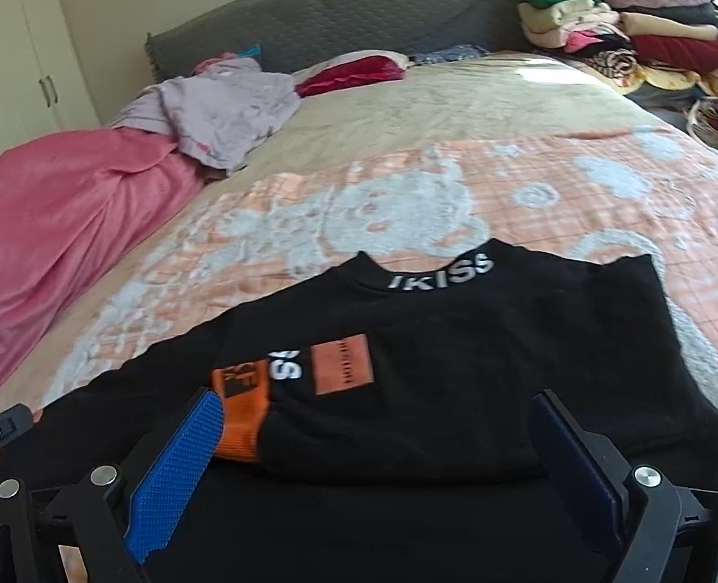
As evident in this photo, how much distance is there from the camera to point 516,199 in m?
0.435

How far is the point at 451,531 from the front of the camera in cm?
16.8

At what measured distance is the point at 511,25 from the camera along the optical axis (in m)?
1.508

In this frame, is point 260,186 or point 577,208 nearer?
point 577,208

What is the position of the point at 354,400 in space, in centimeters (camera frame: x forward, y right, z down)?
(25.8, -0.3, 7.4)

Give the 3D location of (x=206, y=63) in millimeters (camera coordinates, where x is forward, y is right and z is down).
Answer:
(1450, -700, -1024)

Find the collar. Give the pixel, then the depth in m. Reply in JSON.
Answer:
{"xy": [442, 272], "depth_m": 0.331}

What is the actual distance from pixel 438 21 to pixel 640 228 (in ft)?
5.821

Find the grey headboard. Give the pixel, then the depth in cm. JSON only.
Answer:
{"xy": [340, 11], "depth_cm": 161.1}

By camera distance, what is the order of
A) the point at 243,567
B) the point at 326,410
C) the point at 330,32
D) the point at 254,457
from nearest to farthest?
the point at 243,567, the point at 254,457, the point at 326,410, the point at 330,32

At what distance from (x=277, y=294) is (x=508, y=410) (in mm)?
229

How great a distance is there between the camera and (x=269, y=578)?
162 millimetres

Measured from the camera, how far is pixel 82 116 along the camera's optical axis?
2.066 meters

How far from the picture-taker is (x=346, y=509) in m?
0.192

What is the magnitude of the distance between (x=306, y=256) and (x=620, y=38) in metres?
1.594

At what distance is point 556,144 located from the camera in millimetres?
555

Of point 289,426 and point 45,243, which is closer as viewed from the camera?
point 289,426

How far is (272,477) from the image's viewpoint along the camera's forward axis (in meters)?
0.219

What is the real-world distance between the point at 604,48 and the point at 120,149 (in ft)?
5.437
